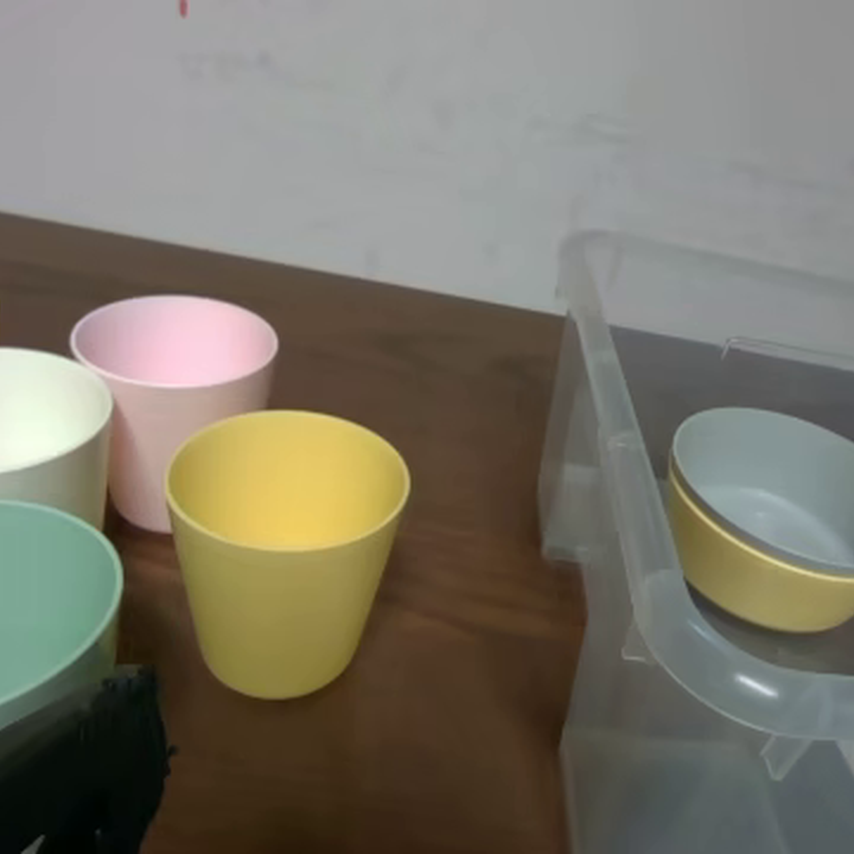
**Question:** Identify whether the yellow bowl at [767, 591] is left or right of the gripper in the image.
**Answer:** right

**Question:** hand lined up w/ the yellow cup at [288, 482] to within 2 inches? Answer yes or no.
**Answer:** no

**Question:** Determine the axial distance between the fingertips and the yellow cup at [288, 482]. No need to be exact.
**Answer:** 18 centimeters

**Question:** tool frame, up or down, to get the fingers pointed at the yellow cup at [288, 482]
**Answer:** down

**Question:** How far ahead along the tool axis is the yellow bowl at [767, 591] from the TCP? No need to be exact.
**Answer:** 19 centimeters

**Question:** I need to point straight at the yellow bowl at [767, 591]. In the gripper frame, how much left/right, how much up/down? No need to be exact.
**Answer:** right: 11 centimeters / down: 13 centimeters

